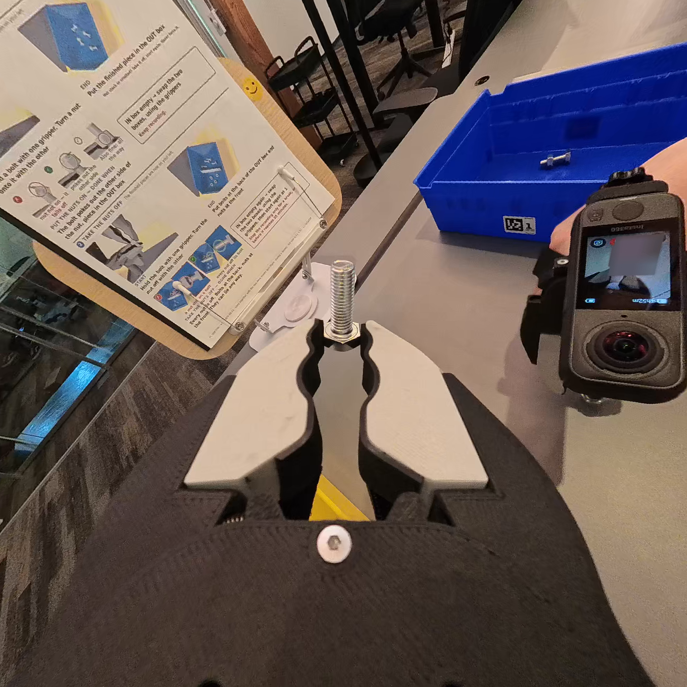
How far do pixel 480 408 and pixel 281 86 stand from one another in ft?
9.03

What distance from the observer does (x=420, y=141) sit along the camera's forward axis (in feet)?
2.21

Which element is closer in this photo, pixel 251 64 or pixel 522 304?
pixel 522 304

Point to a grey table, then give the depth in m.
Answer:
(464,297), 0.409 m

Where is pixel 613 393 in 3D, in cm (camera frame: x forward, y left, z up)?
(13.7, -12.8, -2.4)

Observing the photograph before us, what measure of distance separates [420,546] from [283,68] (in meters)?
2.95

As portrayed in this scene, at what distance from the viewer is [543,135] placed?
45.5 cm

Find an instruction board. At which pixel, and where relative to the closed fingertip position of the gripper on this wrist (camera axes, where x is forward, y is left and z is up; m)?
[156,178], offset (0.192, 0.218, 0.183)

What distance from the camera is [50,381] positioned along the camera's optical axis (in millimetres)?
3315

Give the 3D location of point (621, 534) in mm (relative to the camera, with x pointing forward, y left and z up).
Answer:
(232, -224, -154)

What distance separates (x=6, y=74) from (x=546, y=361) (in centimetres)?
56.0

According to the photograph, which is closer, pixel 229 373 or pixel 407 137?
pixel 229 373

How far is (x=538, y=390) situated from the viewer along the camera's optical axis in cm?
30.9

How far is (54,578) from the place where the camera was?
1.64 meters

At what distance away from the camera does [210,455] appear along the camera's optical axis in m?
0.07

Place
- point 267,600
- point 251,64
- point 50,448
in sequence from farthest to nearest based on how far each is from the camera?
point 50,448, point 251,64, point 267,600

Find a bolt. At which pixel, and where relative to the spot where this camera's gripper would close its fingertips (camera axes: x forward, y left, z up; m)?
(342, 293), offset (-0.029, 0.000, 0.011)

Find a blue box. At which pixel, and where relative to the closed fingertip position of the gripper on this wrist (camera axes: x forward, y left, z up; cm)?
(464, 193), offset (24.6, -16.4, 19.4)

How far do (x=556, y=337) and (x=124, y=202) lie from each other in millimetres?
454

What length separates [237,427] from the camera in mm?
76

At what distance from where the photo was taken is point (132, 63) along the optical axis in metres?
0.31
